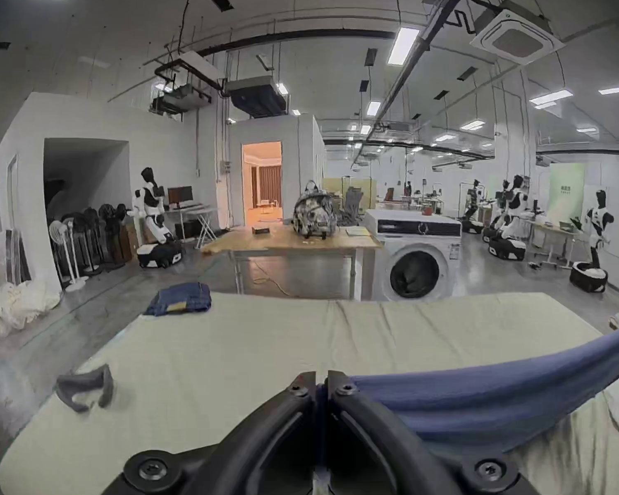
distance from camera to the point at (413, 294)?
It's roughly 1.49 m from the lens.

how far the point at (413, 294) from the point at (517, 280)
They're about 2.41 m apart.

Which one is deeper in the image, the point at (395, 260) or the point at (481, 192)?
The point at (481, 192), it's more distant.

